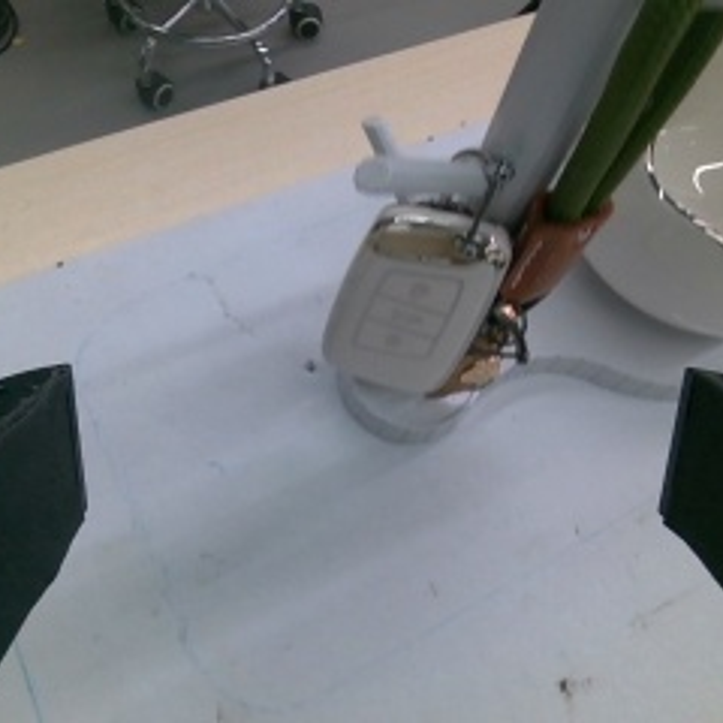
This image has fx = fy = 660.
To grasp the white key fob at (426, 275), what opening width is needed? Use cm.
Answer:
3.9 cm
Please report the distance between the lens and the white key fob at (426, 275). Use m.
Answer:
0.170 m
